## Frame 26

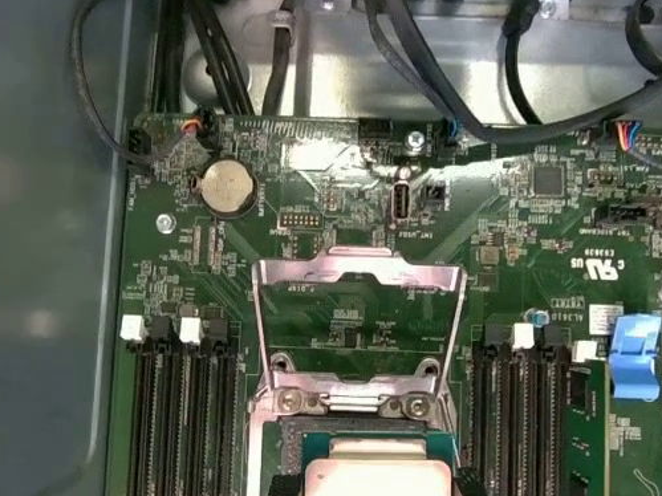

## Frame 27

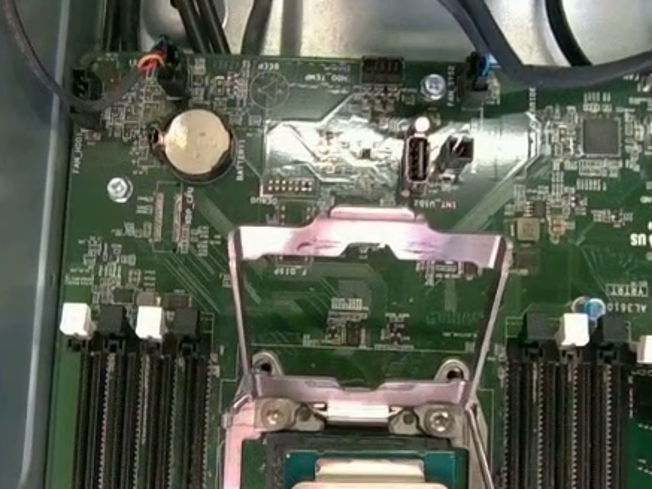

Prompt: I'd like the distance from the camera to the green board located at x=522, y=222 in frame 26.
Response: about 20.0 cm

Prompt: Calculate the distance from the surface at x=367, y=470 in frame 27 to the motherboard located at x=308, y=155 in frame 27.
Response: about 9.3 cm

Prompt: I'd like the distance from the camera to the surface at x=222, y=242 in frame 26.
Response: about 20.2 cm

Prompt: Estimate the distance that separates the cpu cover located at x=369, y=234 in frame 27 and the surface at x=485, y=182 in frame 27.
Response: about 6.9 cm

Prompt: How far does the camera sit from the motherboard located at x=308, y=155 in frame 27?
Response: about 18.2 cm

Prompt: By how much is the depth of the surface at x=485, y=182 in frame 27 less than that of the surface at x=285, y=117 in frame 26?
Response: 2.9 cm

